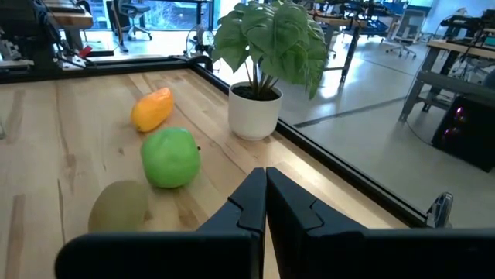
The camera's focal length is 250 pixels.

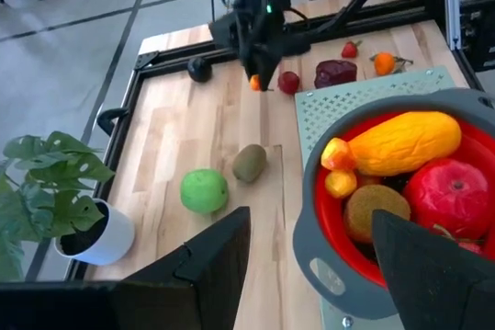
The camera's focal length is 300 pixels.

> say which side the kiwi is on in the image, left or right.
Right.
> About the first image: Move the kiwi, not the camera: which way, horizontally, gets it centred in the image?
Right.
